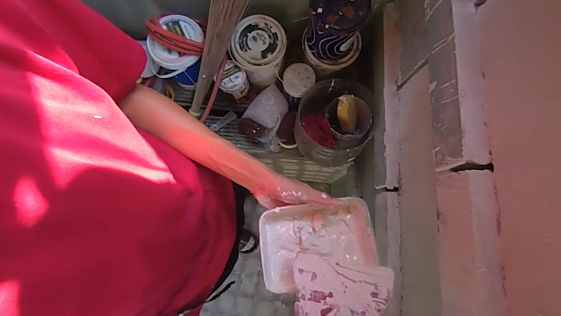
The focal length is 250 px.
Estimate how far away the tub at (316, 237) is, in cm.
38.8
